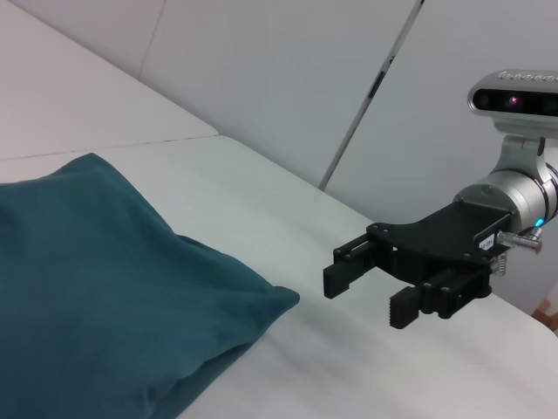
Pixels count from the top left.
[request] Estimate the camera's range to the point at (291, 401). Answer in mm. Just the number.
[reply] 369
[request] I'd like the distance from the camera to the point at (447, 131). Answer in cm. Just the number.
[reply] 75.8
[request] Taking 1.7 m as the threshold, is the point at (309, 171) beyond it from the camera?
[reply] No
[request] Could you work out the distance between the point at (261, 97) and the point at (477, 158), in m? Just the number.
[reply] 0.340
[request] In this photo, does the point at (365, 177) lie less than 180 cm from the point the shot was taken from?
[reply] Yes
